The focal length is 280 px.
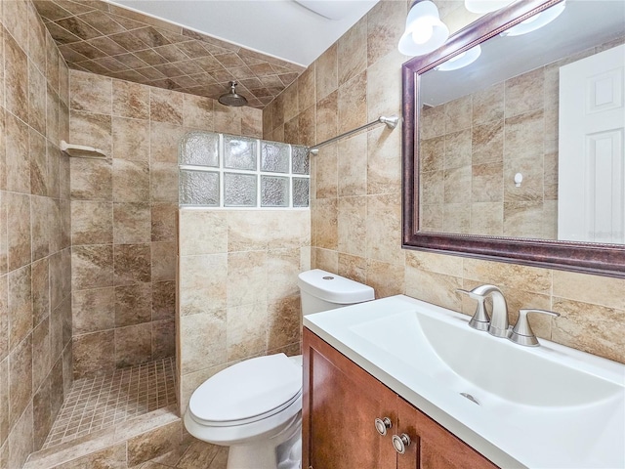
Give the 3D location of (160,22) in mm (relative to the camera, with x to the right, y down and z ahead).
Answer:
(-760, -1058, 1384)

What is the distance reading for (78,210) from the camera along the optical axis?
6.18ft

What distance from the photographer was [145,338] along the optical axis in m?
2.13

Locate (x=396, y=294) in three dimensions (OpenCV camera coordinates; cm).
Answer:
(36, 25, 116)

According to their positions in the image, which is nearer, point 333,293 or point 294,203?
point 333,293

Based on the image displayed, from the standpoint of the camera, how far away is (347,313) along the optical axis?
915 millimetres

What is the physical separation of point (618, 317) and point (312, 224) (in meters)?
1.34

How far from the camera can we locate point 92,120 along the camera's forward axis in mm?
1906

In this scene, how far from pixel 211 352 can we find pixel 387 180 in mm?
1262

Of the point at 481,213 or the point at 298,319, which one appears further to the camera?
the point at 298,319

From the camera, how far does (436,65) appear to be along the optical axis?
101 cm

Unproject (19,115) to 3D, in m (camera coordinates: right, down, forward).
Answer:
(-1.21, -0.49, 1.14)

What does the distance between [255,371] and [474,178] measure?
3.99ft

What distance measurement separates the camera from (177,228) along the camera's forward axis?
4.61 feet

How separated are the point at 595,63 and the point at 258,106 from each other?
2.20 meters

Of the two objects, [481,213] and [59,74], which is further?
[59,74]

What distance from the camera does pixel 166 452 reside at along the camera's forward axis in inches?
56.3

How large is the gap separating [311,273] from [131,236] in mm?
1452

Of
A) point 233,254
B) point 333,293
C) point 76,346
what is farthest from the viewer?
point 76,346

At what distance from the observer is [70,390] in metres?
1.78

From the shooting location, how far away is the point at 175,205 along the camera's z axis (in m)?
2.17

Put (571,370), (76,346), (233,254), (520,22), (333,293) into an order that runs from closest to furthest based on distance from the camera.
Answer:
(571,370) < (520,22) < (333,293) < (233,254) < (76,346)

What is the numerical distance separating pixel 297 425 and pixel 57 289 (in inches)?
60.4
